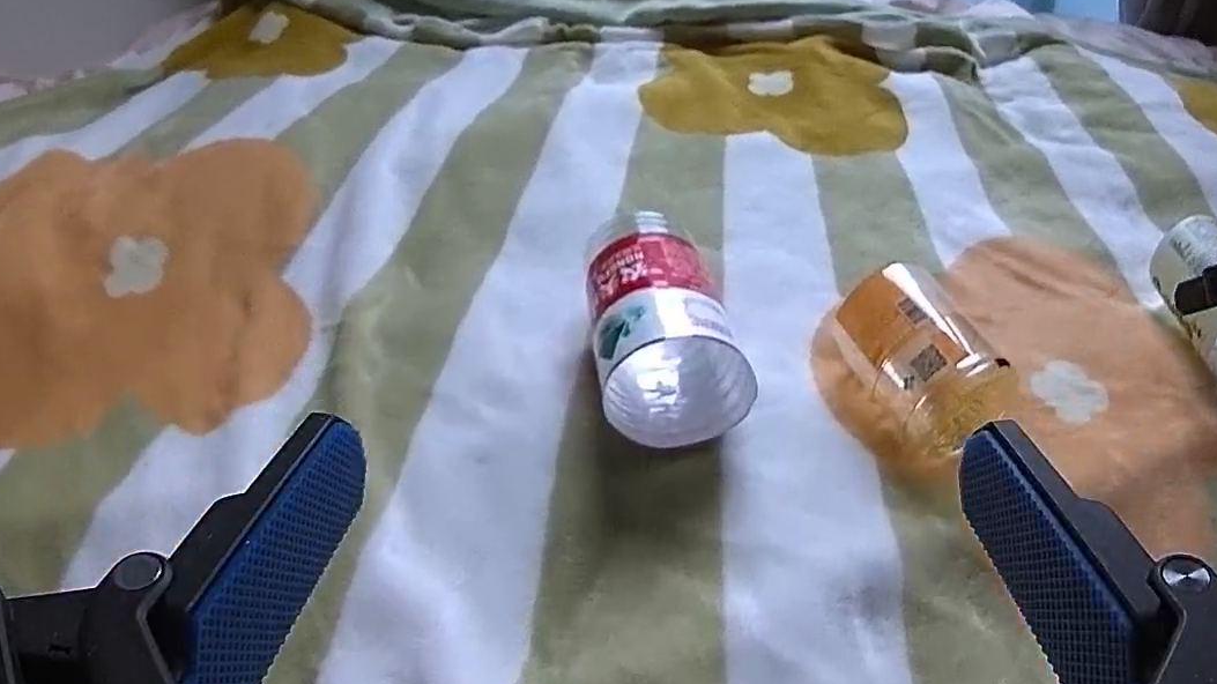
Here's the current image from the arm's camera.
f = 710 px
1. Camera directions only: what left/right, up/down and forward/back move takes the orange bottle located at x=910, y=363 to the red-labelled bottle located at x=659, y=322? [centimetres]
Left by 10.8 centimeters / up by 2.0 centimeters / back by 0.5 centimeters
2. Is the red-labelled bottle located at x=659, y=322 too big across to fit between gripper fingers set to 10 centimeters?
No
